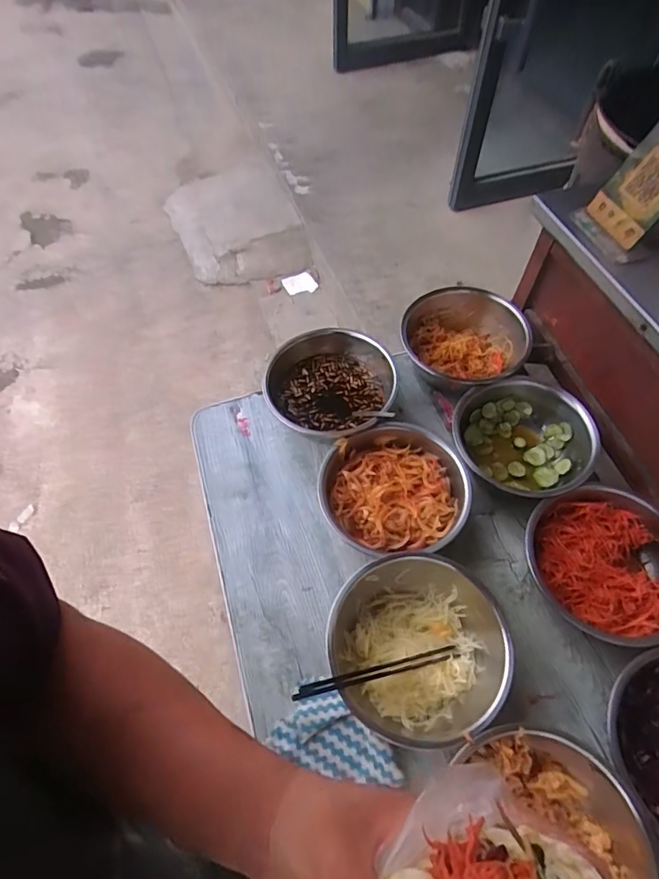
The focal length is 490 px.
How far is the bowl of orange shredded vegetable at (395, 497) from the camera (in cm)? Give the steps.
Edge pixels: (317, 489), (472, 489)
Physical span ≈ 22.8 cm
Apparent span = 472 - 317 = 155 px
Depth = focal length × physical span / apparent span = 490 × 22.8 / 155 = 72.1 cm
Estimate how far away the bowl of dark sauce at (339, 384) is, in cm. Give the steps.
Edge pixels: (262, 384), (398, 384)
Physical span ≈ 22.3 cm
Apparent span = 398 - 262 = 136 px
Depth = focal length × physical span / apparent span = 490 × 22.3 / 136 = 80.3 cm
